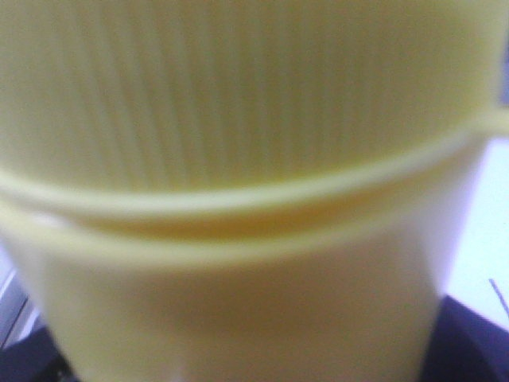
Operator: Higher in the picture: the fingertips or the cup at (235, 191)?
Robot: the cup at (235, 191)
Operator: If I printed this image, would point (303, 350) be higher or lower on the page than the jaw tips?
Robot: lower
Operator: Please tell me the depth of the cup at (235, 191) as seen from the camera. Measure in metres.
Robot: 0.166 m
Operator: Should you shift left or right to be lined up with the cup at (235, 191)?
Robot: left
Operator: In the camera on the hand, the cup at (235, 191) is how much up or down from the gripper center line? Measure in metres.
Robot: up by 0.009 m
